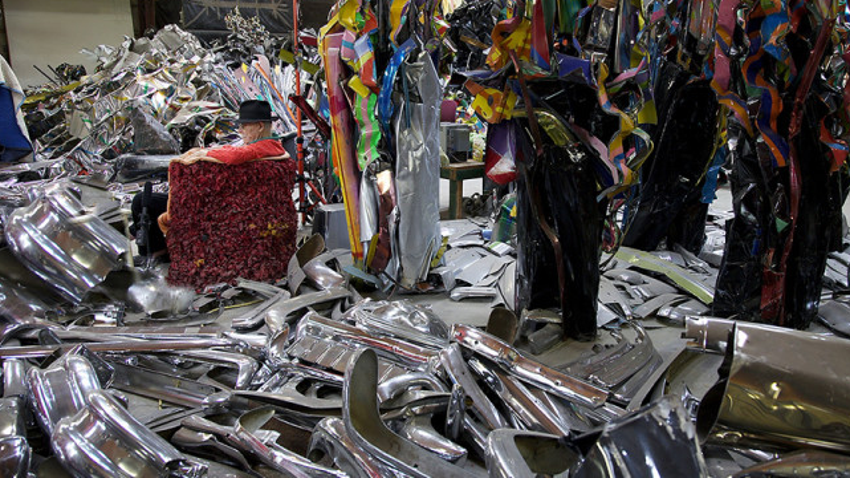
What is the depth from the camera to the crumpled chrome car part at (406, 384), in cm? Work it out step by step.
Edges: (377, 395), (444, 383)
Physical size across the view ≈ 24.6 cm
Apparent size = √((444 − 377)² + (395 − 383)²) = 68 px
Focal length ≈ 610 px
Distance from the camera = focal length × physical size ÷ apparent size = 610 × 24.6 ÷ 68 = 220.7 cm
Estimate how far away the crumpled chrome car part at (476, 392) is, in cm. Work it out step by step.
Edges: (444, 348), (496, 429)
Physical size across the view ≈ 33.3 cm
Apparent size = √((496 − 444)² + (429 − 348)²) = 96 px
Distance from the camera = focal length × physical size ÷ apparent size = 610 × 33.3 ÷ 96 = 211.6 cm
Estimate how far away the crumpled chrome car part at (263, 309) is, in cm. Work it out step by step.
Edges: (234, 329), (290, 294)
Physical size across the view ≈ 33.1 cm
Apparent size = √((290 − 234)² + (329 − 294)²) = 66 px
Distance from the camera = focal length × physical size ÷ apparent size = 610 × 33.1 ÷ 66 = 305.9 cm
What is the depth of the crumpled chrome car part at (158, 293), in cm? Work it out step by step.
Edges: (127, 295), (197, 295)
Physical size across the view ≈ 37.3 cm
Apparent size = 197 − 127 = 70 px
Distance from the camera = focal length × physical size ÷ apparent size = 610 × 37.3 ÷ 70 = 325.0 cm
